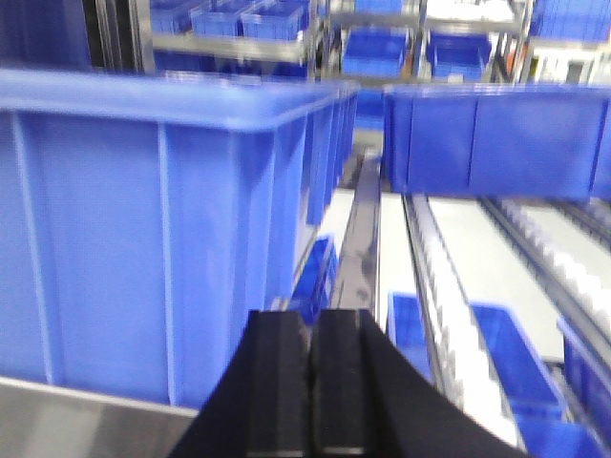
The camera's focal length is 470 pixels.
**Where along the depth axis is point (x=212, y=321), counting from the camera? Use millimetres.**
That's 223 millimetres.

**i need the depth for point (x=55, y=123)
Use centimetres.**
20.4 centimetres, roughly.

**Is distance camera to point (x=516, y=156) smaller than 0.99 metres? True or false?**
True.

